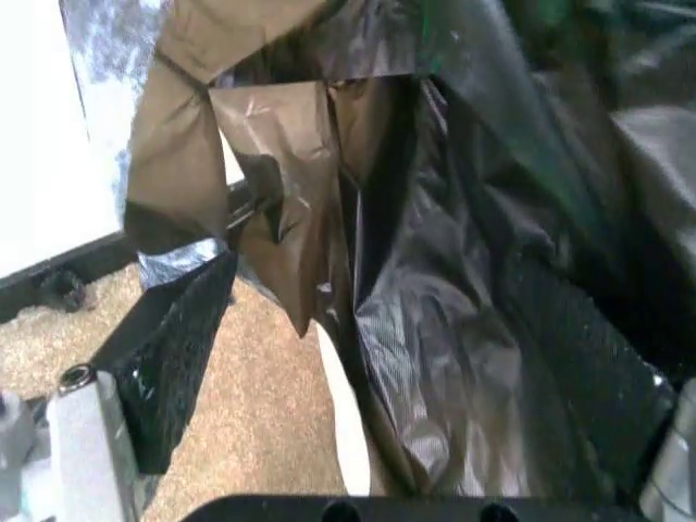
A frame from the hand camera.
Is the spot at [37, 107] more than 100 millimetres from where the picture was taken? Yes
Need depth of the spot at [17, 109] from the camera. 331 millimetres
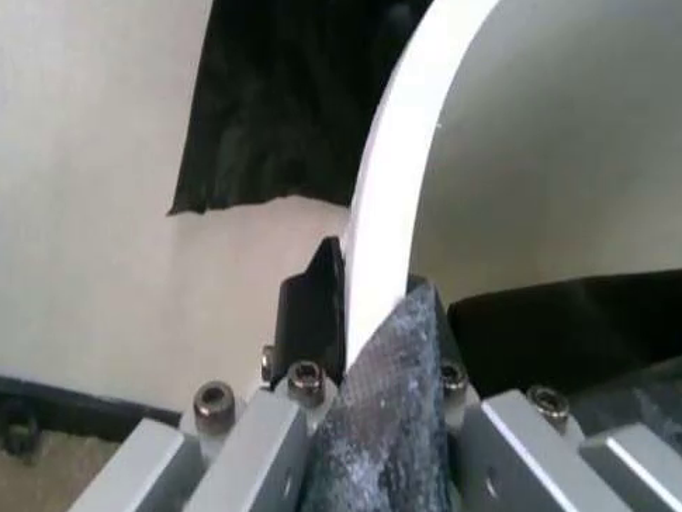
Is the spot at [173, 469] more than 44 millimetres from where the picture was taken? Yes
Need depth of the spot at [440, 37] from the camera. 109 millimetres
